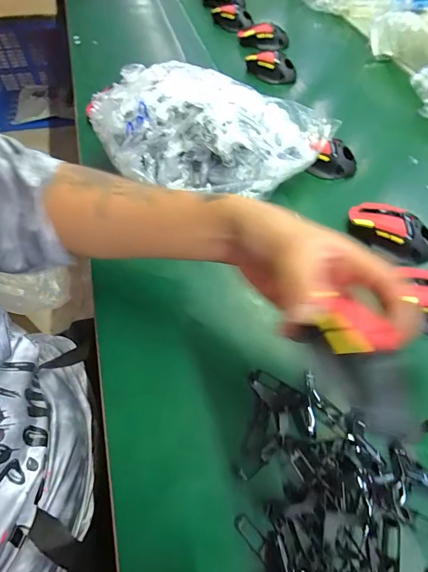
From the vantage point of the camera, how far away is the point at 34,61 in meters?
1.688

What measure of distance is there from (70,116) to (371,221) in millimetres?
1889

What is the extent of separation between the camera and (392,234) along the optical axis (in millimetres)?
439

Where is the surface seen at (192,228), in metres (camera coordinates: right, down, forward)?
(-0.020, -0.053, 0.306)

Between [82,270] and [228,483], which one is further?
[82,270]

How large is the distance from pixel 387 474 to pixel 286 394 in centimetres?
10.9

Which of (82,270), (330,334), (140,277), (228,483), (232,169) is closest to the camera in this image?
(330,334)

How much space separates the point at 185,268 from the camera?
17.29 inches

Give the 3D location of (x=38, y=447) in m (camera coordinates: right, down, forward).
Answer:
(-0.163, 0.150, 0.311)

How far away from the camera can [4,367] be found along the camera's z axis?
0.317 m

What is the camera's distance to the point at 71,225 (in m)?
0.340

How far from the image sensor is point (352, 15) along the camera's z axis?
0.855 m

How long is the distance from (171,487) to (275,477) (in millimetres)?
98

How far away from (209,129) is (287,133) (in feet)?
0.379

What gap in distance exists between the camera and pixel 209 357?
0.393m

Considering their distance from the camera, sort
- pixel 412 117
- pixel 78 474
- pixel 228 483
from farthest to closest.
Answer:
pixel 412 117, pixel 78 474, pixel 228 483

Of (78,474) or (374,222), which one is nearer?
(78,474)

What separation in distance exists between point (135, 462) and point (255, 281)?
210mm

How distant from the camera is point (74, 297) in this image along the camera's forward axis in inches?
48.01

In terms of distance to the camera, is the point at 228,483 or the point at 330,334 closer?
the point at 330,334

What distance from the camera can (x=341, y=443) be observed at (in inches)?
12.36

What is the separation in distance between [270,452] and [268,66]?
703 mm

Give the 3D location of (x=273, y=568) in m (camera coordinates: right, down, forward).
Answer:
(0.049, 0.234, 0.276)
